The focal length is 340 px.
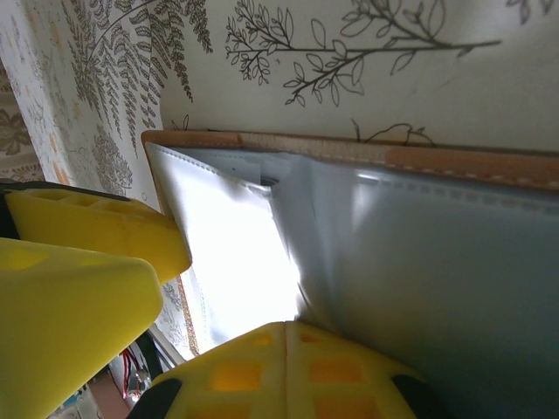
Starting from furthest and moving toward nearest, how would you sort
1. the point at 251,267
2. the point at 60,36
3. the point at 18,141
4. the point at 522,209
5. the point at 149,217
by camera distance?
the point at 18,141
the point at 60,36
the point at 149,217
the point at 251,267
the point at 522,209

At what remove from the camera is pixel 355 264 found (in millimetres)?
72

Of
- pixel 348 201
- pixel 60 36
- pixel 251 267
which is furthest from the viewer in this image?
pixel 60 36

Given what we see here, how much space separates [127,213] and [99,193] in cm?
2.3

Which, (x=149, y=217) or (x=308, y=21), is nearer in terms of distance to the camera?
(x=308, y=21)

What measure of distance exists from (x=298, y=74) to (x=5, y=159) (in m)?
0.616

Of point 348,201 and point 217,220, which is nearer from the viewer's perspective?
point 348,201

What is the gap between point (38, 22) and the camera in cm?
21.6

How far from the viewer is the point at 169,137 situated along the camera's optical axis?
11.8cm

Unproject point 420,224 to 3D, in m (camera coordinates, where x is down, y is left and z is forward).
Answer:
(0.003, -0.023, 0.058)

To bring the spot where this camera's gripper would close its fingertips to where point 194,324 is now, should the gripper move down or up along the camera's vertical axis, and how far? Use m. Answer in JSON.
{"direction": "down", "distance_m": 0.023}

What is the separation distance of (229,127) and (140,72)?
57 millimetres

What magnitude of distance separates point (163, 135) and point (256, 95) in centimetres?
5.5

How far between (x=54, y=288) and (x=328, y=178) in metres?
0.060

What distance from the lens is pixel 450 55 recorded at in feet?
0.154

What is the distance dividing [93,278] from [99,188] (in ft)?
0.629

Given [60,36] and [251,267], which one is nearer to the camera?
[251,267]

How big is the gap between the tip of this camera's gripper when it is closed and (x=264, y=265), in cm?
2.1

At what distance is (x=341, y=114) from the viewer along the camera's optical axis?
6.4 centimetres

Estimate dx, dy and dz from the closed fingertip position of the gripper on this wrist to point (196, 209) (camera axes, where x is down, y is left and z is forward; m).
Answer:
(-0.036, 0.029, 0.019)

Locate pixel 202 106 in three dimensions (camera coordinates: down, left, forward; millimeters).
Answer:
(-30, 24, 100)

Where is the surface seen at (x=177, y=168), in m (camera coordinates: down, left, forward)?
(-0.013, 0.034, 0.111)

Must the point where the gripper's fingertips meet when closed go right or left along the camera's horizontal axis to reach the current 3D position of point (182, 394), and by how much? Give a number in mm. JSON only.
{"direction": "left", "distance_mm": 18}

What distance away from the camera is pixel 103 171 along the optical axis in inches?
8.49

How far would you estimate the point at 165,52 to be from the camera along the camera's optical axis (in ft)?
0.349

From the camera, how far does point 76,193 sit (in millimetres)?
129

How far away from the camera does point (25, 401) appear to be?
0.065 meters
